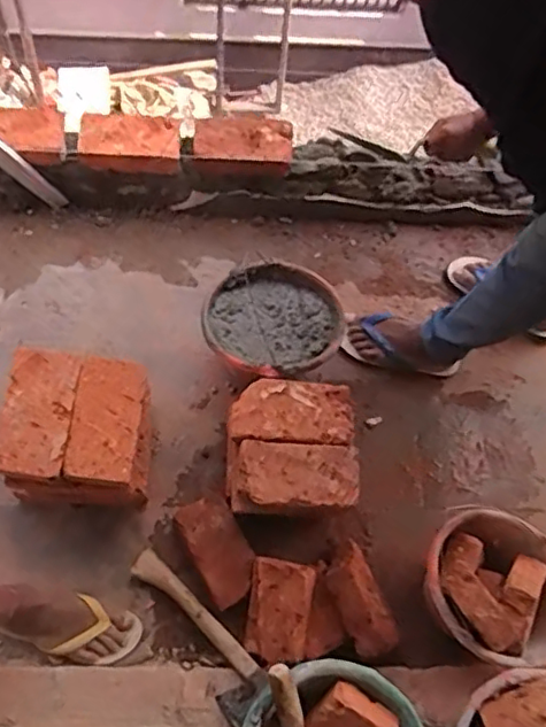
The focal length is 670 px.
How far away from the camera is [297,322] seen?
50.07 inches

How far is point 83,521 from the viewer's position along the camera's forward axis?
1.184 meters

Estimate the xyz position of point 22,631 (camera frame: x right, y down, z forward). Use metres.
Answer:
(-0.415, 0.443, 1.033)

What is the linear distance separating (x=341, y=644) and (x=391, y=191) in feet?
3.095

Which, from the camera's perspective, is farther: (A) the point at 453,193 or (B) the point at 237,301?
(A) the point at 453,193

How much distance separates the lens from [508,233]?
5.155 feet

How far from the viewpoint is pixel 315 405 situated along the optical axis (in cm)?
111.8

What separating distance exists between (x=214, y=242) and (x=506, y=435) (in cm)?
72.7

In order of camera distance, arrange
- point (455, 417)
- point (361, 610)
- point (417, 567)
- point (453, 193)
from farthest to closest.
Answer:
1. point (453, 193)
2. point (455, 417)
3. point (417, 567)
4. point (361, 610)

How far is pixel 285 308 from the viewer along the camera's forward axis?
4.198 feet

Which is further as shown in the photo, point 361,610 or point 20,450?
point 361,610

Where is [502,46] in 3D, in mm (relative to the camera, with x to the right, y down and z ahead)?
(237, -326, 771)

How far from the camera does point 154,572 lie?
1.127m

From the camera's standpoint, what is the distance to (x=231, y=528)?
46.55 inches

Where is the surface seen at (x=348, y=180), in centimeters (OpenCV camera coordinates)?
(15.4, -37.6, 148.8)

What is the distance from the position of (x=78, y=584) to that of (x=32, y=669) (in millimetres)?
156

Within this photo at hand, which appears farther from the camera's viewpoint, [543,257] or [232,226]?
[232,226]

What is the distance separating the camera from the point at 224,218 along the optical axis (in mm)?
1498

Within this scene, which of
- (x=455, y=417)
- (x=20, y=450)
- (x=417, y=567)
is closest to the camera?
(x=20, y=450)

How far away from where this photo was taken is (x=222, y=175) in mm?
1404

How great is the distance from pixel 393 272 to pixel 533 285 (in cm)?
48.9

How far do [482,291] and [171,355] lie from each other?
583mm

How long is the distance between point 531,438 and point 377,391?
12.47 inches
